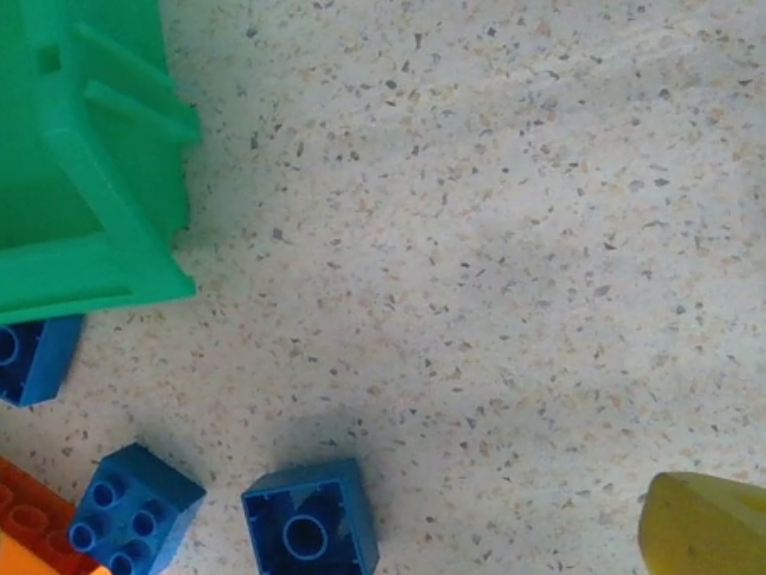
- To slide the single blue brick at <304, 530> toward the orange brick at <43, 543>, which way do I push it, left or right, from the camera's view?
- Left.
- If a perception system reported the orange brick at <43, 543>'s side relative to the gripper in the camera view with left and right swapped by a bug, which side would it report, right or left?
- Right.
